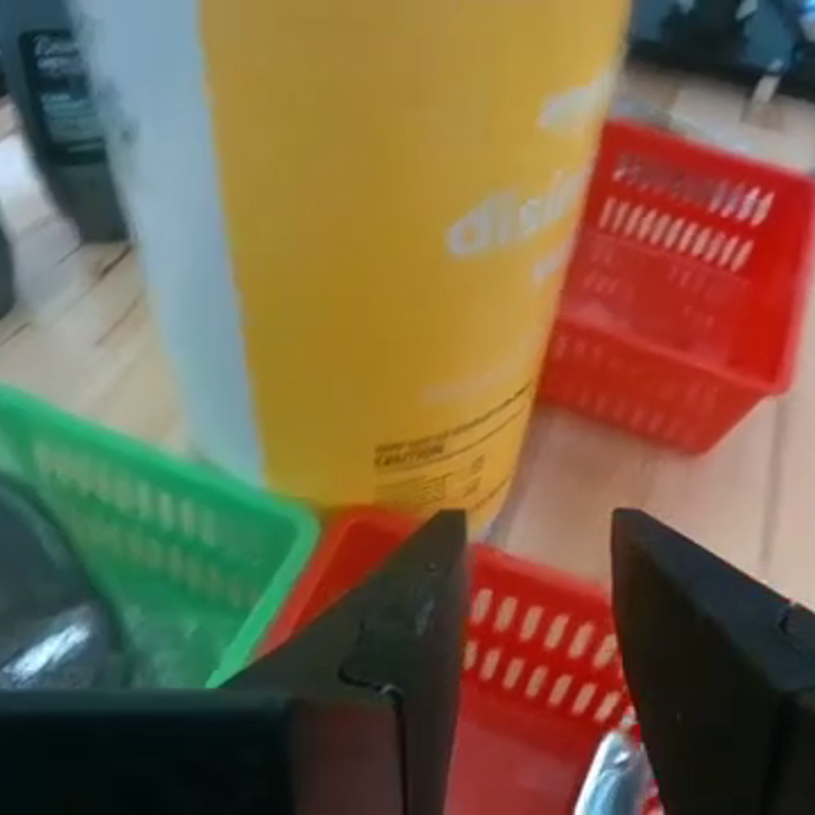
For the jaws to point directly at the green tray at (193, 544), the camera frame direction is down.
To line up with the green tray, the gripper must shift left.
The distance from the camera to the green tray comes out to 21.7 cm.
